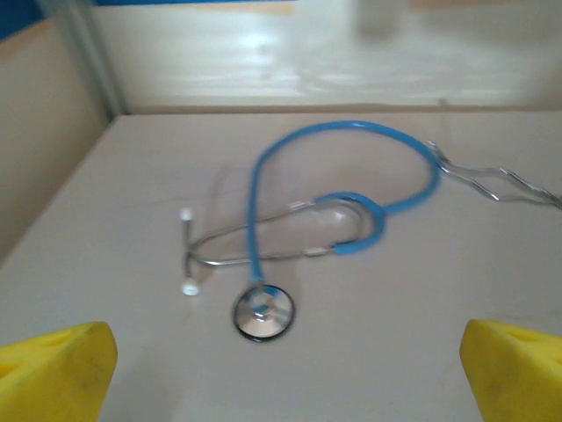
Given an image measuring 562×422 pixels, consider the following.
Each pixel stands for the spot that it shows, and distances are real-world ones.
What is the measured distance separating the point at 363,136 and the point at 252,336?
27.2 cm

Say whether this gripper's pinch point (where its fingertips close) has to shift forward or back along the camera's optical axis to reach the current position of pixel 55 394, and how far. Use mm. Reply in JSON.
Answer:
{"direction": "back", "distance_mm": 21}

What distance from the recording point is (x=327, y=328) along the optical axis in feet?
0.811

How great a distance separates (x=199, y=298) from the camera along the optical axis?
0.885 ft

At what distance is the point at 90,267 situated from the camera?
0.980 ft

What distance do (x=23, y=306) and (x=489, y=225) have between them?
1.310 feet

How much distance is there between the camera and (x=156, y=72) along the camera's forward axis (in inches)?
18.61

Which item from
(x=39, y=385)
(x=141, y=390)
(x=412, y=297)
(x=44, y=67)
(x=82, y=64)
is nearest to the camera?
(x=39, y=385)

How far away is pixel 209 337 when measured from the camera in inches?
9.75

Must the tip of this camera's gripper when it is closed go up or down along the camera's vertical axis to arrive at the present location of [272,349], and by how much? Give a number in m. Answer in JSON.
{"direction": "down", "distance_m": 0.061}

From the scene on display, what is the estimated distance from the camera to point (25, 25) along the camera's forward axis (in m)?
0.363

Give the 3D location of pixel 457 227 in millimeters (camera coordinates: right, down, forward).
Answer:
(156, 15, 305)

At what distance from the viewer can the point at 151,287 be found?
0.280m

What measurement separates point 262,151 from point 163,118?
16.9 cm

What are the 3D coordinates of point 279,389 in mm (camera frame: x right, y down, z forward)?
(-1, 114, 220)

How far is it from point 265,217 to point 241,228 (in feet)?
0.078

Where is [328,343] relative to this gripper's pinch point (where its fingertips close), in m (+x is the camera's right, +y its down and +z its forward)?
(0.031, 0.057, 0.146)

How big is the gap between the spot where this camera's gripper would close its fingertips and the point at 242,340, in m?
0.164

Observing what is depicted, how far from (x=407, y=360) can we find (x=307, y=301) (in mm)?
78

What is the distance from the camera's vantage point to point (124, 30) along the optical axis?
0.434 metres

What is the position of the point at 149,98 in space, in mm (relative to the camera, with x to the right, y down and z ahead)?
(-192, -163, 502)

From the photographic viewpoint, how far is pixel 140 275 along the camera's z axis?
0.947 ft

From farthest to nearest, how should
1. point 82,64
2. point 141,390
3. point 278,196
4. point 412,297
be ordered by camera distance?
1. point 82,64
2. point 278,196
3. point 412,297
4. point 141,390

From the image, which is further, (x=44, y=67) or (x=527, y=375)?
(x=44, y=67)

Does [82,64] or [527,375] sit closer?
[527,375]

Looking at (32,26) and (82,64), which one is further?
(82,64)

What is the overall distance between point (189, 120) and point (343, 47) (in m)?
0.221
